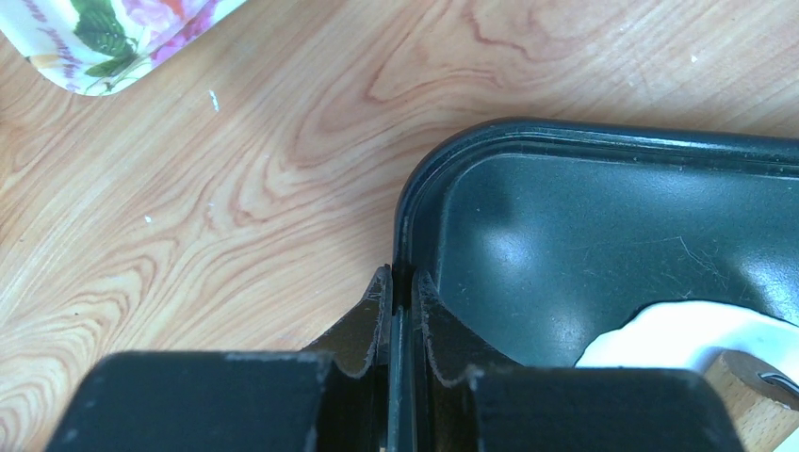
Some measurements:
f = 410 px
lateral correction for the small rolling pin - right: 0.142 metres
